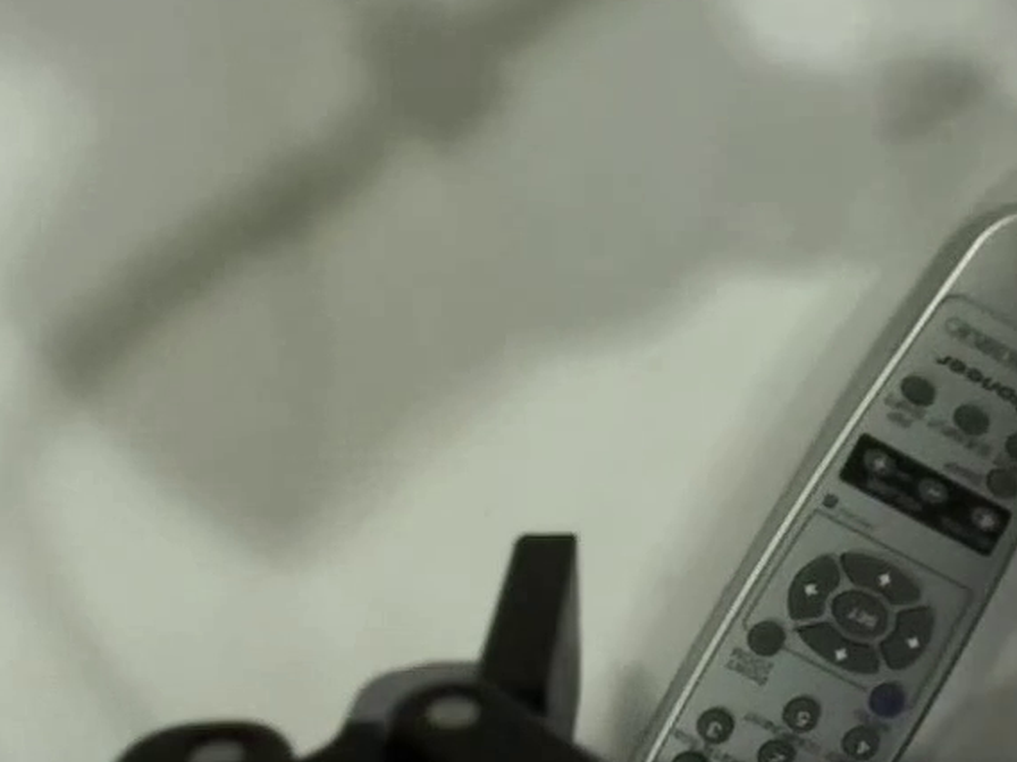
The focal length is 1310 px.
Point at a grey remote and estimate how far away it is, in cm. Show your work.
Location: (878, 533)
Endpoints: (802, 459), (1007, 572)
Apparent span = √((1007 - 802)² + (572 - 459)²) = 234 px
True span ≈ 4.6 cm
Distance from the camera = focal length · true span / apparent span = 1310 · 4.6 / 234 = 25.8 cm
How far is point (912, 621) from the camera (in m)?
0.255
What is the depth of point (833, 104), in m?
0.259
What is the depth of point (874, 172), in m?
0.262
